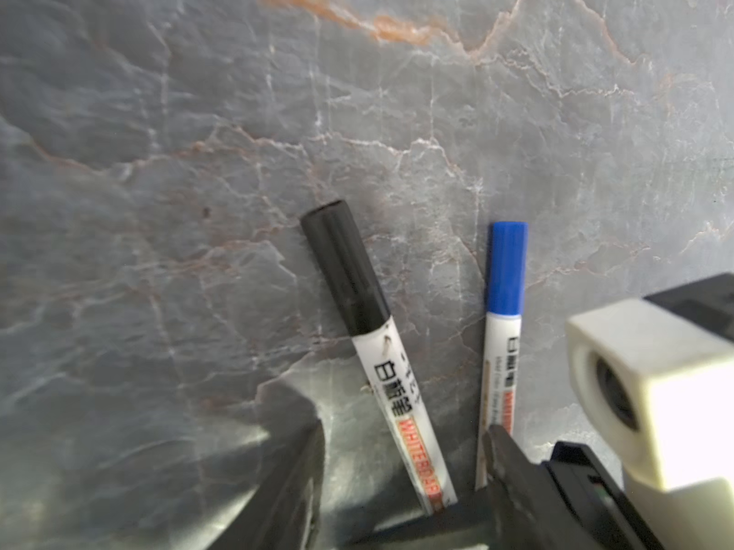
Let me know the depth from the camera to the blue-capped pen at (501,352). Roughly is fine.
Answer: About 120mm
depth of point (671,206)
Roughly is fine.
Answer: About 204mm
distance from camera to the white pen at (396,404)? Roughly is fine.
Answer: About 105mm
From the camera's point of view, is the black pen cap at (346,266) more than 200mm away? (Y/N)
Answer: N
